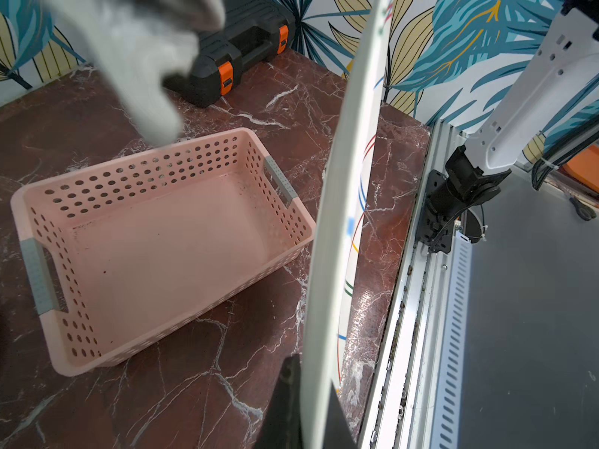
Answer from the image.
What's the distance between the surface at (x=596, y=25) and the surface at (x=61, y=132)?
69.9 cm.

Looking at this photo, is the surface at (x=21, y=202) farther from the camera than the surface at (x=523, y=402)?
No.

If I'm looking through this camera, how far away is the surface at (x=596, y=25)?
23.2 cm.

Could you estimate how far the surface at (x=268, y=206) is from the camera?
43.3 cm.

Which lies at a shorter distance from the camera: the surface at (x=310, y=121) or the surface at (x=61, y=132)?
The surface at (x=61, y=132).

please estimate depth for the surface at (x=197, y=248)
38.1 cm.

